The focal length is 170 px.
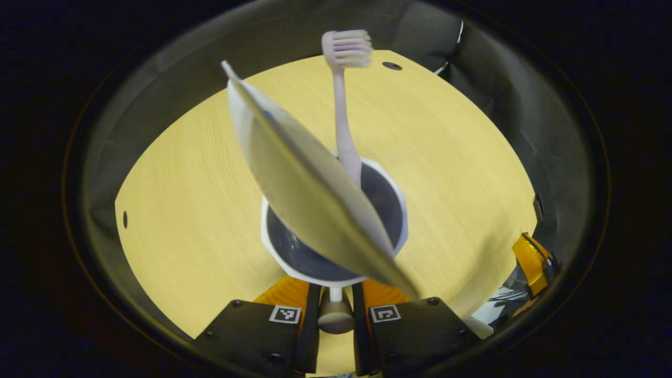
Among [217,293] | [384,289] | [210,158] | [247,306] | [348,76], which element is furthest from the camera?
[348,76]

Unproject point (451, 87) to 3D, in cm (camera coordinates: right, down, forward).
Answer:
(34.1, -35.5, 31.1)

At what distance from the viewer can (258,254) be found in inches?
7.78

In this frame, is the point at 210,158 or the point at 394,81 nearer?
the point at 210,158

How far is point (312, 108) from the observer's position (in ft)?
0.870

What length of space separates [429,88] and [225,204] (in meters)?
0.523

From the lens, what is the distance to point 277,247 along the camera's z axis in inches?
3.31

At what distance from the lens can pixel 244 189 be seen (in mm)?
224

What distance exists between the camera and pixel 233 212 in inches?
8.43

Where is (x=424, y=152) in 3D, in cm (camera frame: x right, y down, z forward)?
(14.6, -7.6, 24.3)

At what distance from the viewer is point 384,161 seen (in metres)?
0.238

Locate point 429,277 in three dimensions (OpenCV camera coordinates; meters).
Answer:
(0.135, 0.140, 0.188)

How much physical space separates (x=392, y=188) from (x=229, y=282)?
0.888 feet

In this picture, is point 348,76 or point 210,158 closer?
point 210,158

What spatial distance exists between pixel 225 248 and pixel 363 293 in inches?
8.58

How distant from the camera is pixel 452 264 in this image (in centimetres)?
19.2

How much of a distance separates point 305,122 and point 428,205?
246 millimetres

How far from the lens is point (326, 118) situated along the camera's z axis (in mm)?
258

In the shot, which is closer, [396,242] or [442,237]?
[396,242]

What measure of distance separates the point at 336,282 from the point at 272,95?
37.7 cm

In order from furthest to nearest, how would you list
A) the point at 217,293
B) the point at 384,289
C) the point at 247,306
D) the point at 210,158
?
the point at 210,158 > the point at 217,293 > the point at 384,289 > the point at 247,306

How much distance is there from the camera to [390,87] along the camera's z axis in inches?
11.40

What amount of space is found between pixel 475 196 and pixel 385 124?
217mm
